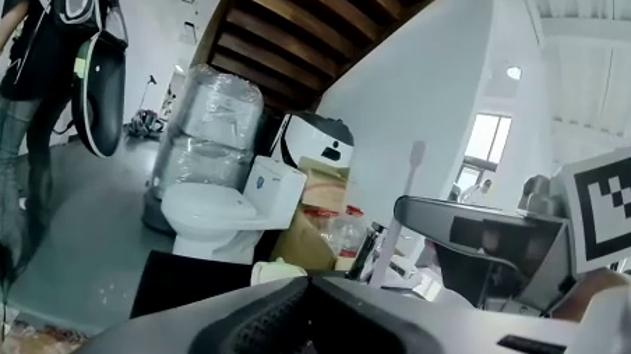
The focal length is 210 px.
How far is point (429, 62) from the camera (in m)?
1.30
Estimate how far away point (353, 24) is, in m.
1.53
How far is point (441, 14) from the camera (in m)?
1.24
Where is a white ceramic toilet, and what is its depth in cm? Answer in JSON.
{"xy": [215, 222], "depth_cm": 91.6}
